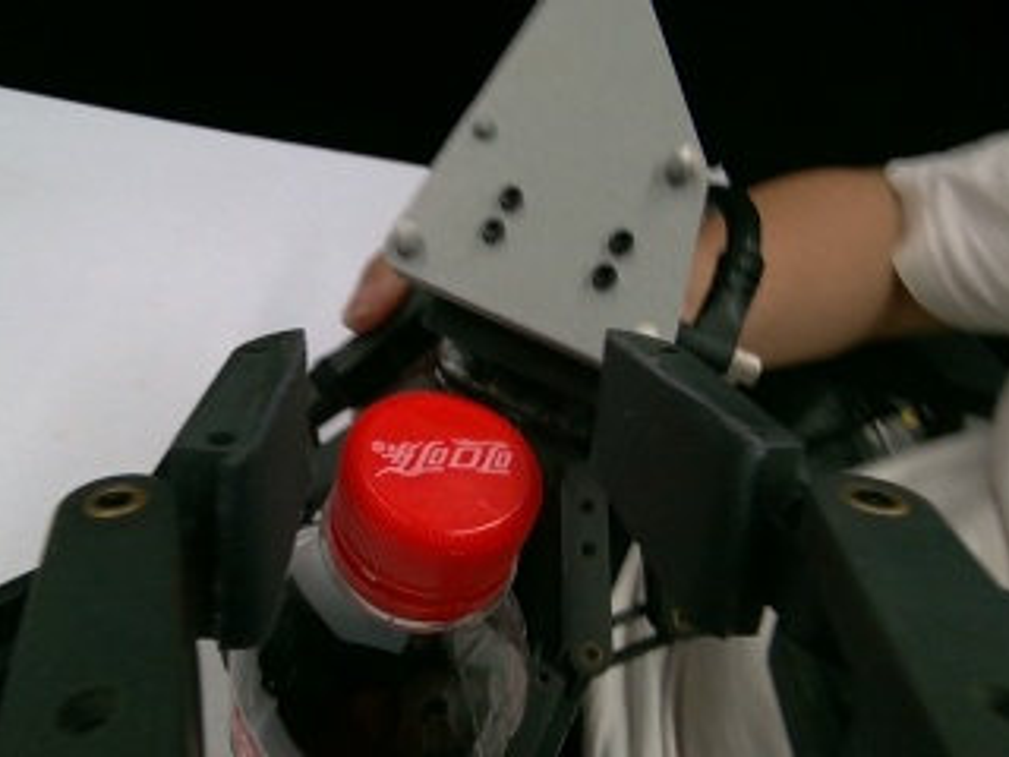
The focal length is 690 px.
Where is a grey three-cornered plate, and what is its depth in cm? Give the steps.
Location: (553, 175)
Edge pixels: (467, 114), (700, 219)
Size in the image = √((700 − 467)² + (219 − 114)²) = 256 px
True size ≈ 5.8 cm
Distance = focal length × true size / size in the image = 690 × 5.8 / 256 = 15.6 cm
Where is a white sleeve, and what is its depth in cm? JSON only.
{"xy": [985, 222], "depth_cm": 32.5}
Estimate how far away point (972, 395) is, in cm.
41.7
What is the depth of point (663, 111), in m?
0.152
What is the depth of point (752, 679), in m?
0.276
